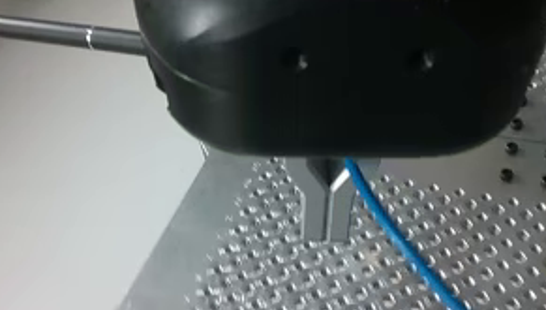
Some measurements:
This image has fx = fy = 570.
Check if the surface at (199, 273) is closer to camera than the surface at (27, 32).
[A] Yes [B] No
A
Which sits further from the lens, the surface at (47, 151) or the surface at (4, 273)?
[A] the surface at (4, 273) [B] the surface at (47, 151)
B
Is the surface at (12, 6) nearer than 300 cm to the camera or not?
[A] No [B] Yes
B
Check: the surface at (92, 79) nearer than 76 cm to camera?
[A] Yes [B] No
B
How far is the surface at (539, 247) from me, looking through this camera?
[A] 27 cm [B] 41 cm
B
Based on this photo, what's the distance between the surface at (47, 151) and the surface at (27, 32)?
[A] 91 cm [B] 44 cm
A
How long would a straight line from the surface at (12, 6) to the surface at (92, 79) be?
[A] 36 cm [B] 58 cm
B
